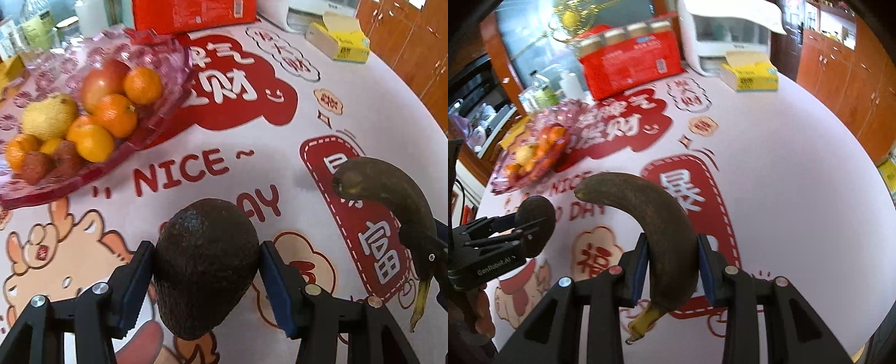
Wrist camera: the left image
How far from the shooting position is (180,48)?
0.680 ft

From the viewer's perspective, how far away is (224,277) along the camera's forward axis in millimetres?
92

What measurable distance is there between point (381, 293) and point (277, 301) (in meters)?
0.184

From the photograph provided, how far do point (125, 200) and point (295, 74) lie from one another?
0.317 metres

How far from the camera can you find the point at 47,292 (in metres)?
0.135

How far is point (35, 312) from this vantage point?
0.147 feet

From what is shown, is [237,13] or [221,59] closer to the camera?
[221,59]

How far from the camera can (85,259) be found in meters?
0.158

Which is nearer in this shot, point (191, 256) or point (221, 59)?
point (191, 256)

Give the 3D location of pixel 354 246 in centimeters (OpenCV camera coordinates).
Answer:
(13.4, 6.4, 19.2)

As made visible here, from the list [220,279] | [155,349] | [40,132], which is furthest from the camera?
[40,132]

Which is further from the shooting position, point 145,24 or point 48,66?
point 145,24

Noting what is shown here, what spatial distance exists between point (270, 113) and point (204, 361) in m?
0.273

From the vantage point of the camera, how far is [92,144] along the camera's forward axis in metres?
0.160

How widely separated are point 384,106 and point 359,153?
0.617 ft

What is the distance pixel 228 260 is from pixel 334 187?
0.079 meters

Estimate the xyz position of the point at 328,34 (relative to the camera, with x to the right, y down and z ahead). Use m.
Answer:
(0.228, -0.311, 0.358)

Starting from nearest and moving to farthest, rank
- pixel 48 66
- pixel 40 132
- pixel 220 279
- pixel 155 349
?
pixel 220 279 < pixel 155 349 < pixel 40 132 < pixel 48 66

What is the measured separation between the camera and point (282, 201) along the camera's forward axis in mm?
208

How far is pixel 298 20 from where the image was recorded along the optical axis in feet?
1.285

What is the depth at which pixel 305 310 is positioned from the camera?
66 millimetres

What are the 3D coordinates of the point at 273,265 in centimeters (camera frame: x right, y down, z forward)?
(2.2, 3.6, 9.1)

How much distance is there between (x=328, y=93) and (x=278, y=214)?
0.236 metres
